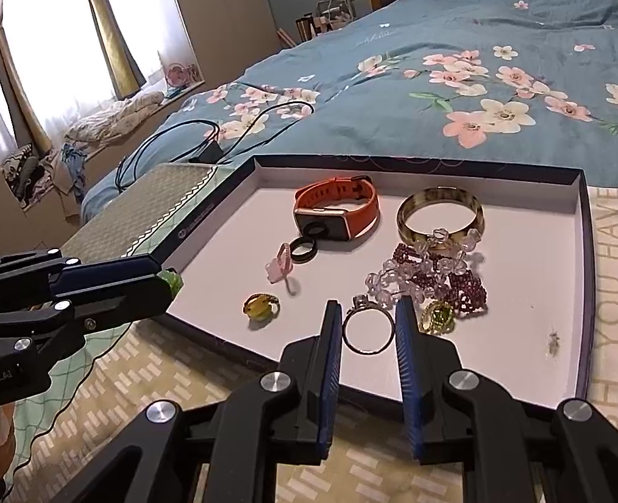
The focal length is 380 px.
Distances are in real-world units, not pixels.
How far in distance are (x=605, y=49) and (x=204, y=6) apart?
2372 mm

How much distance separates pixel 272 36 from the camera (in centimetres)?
261.2

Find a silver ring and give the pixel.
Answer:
(367, 329)

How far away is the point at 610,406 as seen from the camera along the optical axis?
4.82 inches

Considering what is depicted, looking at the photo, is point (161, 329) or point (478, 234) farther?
point (161, 329)

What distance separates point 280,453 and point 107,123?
2.316 metres

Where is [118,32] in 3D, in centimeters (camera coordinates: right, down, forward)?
(-134.3, -139.3, 196.0)

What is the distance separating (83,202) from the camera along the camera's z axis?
0.993 metres

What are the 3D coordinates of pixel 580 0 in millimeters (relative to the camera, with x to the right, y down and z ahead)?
(1082, -1028, 970)

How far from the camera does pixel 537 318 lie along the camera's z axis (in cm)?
17.4

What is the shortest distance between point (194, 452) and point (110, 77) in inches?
107.14

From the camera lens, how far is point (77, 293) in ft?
0.445

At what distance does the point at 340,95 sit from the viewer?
648 mm

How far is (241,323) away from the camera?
0.800 ft

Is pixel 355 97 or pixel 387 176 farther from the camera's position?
pixel 355 97

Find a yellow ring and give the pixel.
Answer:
(261, 307)

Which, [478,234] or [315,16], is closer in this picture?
[478,234]

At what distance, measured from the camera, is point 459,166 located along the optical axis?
0.836ft

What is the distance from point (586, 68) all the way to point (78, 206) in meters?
2.313
